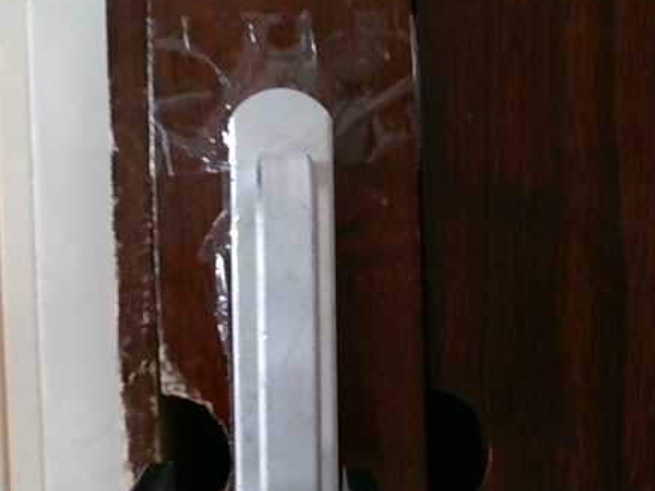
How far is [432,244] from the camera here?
0.622 feet

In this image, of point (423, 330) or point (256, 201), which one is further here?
point (423, 330)

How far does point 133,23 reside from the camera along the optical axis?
0.17 m

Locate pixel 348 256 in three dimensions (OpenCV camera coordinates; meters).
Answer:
(0.006, 0.004, 0.181)

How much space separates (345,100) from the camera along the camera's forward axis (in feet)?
0.59

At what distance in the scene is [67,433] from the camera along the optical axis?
0.610 ft

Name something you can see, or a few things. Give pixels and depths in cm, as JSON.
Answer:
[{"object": "long white bar handle", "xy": [282, 359], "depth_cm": 15.4}]

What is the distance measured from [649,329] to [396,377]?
0.09 metres

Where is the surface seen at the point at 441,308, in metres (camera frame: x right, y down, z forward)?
(0.037, 0.020, 0.190)

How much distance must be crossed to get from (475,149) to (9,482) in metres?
0.19

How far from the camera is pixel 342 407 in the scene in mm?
179

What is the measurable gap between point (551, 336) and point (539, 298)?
0.01m

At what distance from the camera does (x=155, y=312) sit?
0.18m

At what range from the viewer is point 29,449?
185 millimetres

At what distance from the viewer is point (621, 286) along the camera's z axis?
0.648 feet

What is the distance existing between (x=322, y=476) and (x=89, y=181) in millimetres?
118

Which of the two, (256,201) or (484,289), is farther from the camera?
(484,289)
